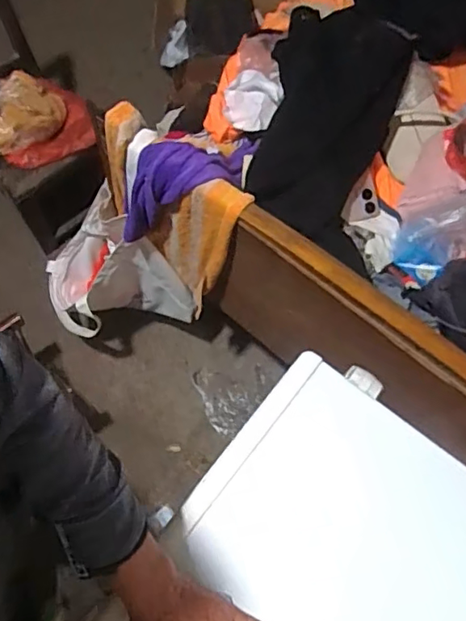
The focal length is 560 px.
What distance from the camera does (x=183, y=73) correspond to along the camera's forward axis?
1663mm

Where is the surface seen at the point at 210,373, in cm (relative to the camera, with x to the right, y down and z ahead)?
(-6.7, 17.5, 154.5)

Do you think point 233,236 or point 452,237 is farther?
point 452,237

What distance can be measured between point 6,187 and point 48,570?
955mm

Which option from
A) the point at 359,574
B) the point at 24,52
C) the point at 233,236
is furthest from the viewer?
the point at 24,52

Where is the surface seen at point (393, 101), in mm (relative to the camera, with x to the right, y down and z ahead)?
(285, -378, 1061)

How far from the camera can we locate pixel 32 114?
4.313 feet

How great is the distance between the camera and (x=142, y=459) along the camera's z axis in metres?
1.503

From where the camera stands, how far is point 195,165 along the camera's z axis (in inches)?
33.94

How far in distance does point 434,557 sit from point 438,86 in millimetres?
931

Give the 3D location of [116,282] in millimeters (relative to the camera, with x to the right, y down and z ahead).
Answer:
(-270, -65, 1256)

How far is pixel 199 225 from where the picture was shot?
0.934 metres

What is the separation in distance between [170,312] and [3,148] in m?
0.572

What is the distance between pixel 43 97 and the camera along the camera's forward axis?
52.29 inches

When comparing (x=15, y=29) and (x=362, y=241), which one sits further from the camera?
(x=15, y=29)

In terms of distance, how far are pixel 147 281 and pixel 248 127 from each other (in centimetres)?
39.8

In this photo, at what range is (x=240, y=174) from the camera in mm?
1010

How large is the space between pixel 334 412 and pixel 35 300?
1.115 meters

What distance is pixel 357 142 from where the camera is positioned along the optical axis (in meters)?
1.022

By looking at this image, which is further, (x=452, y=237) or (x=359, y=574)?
(x=452, y=237)

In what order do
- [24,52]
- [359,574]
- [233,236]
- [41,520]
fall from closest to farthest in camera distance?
[359,574] < [233,236] < [41,520] < [24,52]

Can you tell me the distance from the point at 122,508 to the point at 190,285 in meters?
0.767

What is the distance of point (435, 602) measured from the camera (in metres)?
0.654
